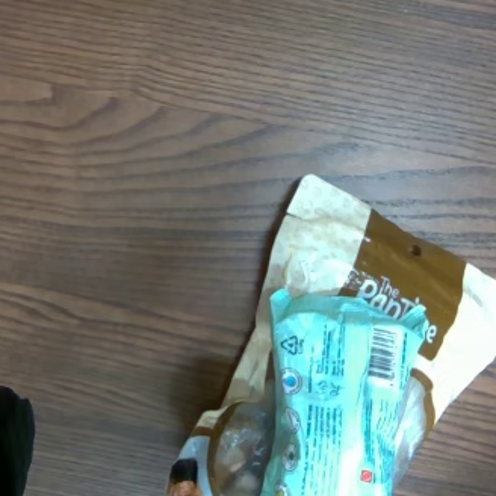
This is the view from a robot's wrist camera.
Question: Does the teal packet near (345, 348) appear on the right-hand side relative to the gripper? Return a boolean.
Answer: True

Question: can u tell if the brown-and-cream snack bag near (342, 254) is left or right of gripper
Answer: Right.

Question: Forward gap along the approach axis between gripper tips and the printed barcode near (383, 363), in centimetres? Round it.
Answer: Approx. 12 centimetres.

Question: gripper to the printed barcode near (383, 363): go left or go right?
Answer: Right.

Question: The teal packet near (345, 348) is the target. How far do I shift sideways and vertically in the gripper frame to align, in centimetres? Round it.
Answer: Right 4 centimetres, then down 8 centimetres.

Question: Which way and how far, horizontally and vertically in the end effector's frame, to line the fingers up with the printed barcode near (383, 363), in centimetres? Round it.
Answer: Right 6 centimetres, then down 9 centimetres.

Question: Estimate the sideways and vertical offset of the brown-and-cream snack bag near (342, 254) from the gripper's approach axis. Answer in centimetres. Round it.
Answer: Right 4 centimetres, then down 5 centimetres.

